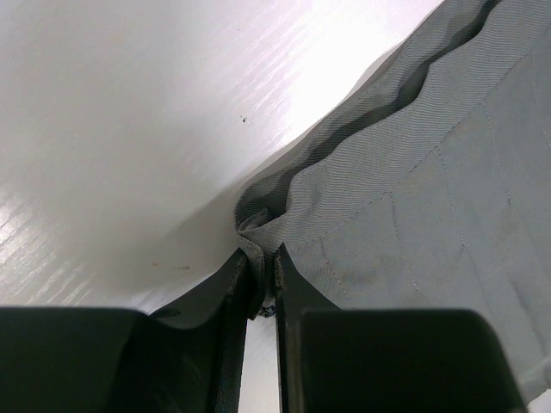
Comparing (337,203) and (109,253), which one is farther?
(337,203)

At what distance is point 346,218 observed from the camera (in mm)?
169

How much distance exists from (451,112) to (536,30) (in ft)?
0.23

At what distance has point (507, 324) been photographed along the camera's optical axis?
256mm

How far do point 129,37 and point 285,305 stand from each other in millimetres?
96

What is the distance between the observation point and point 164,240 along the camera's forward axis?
0.438ft

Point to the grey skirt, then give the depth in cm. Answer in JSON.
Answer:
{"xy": [430, 198], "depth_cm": 19.1}

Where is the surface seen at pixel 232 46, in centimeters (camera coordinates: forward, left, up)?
(12.3, 1.6, 5.9)

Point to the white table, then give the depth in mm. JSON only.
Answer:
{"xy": [129, 129], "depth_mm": 115}

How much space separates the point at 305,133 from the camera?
147 millimetres

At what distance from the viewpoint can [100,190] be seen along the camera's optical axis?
4.61 inches

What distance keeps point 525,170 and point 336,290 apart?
0.15 meters

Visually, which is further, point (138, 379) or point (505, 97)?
point (505, 97)

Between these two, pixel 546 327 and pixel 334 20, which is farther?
pixel 546 327

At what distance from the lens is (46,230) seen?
0.11m

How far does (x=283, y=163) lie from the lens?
0.15m

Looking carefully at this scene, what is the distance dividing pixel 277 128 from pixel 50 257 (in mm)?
97

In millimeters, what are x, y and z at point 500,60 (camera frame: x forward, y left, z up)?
(181, -122, 81)

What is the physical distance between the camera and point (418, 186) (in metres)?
0.18
